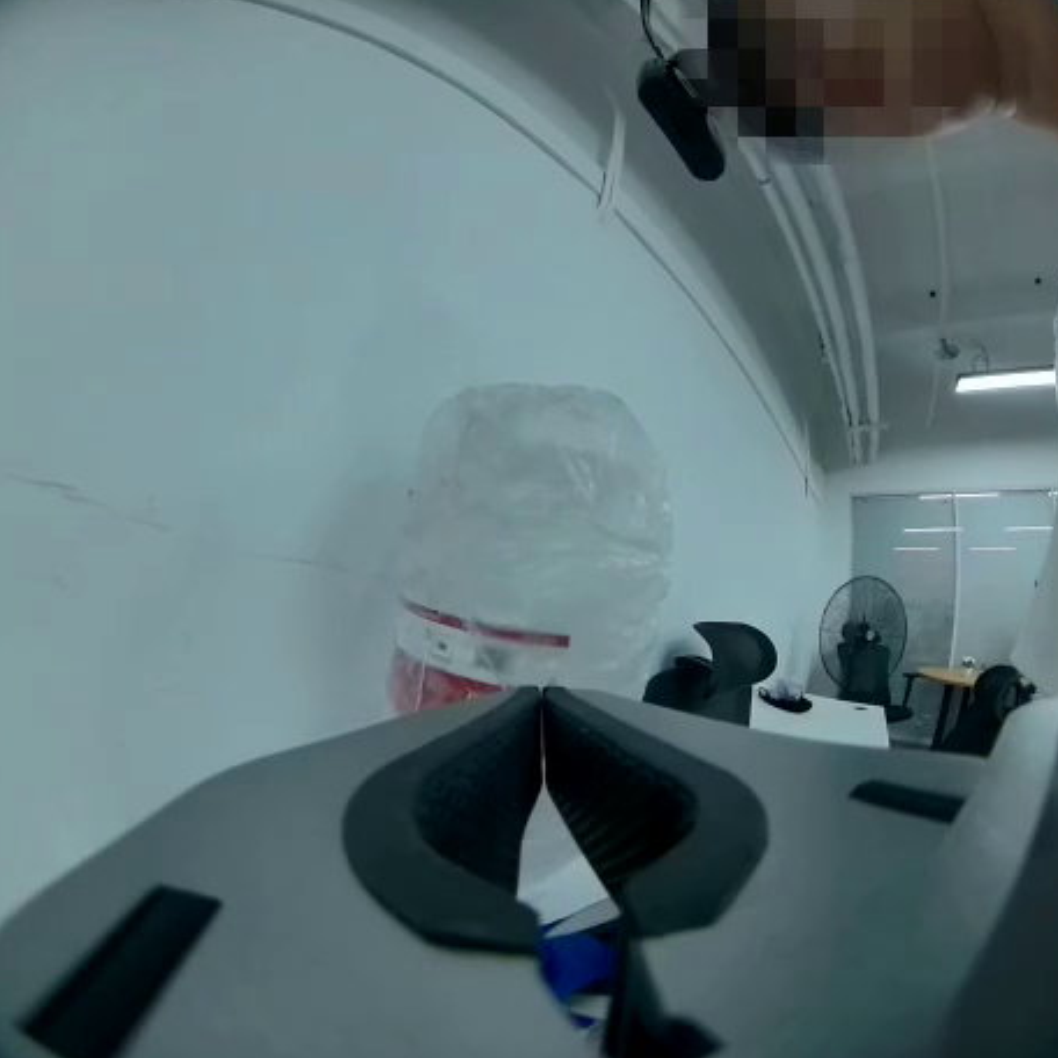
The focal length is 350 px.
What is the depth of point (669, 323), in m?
0.864
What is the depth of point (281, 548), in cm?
30.9
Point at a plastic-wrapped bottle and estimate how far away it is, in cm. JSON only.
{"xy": [537, 551], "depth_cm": 22.6}
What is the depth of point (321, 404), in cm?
33.8
